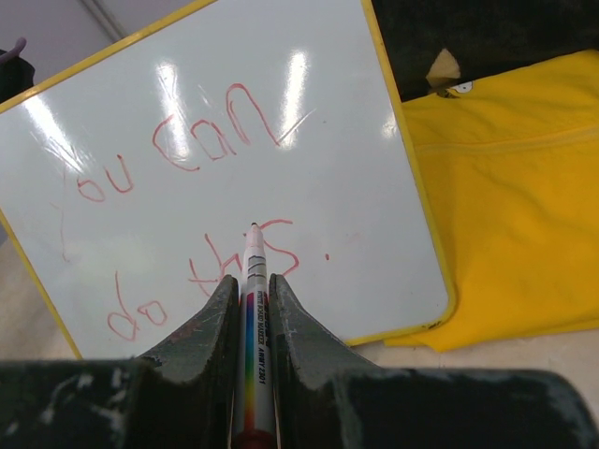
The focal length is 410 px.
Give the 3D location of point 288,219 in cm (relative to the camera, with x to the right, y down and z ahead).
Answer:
(-0.9, -0.4, 30.4)

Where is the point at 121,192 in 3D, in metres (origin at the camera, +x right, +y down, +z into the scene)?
(-0.144, -0.026, 0.316)

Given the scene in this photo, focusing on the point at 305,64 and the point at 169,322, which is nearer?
the point at 305,64

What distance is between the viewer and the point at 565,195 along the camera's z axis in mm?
319

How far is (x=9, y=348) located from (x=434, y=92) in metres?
0.63

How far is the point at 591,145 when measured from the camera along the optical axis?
1.086ft

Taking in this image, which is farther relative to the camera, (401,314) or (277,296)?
(401,314)

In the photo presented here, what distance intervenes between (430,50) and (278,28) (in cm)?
20.5

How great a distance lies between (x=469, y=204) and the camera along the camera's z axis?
331mm

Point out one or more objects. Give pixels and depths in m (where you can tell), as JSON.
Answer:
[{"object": "whiteboard", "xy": [339, 215], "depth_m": 0.299}, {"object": "marker", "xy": [254, 251]}]

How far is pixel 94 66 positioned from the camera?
287mm

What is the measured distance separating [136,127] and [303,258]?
0.16 metres

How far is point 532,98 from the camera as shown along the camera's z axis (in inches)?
14.97

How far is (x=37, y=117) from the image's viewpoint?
0.30 m

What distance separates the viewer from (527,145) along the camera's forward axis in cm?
34.7

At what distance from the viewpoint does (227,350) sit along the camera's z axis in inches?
3.11

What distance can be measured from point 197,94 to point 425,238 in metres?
0.19

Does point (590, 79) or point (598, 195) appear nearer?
point (598, 195)
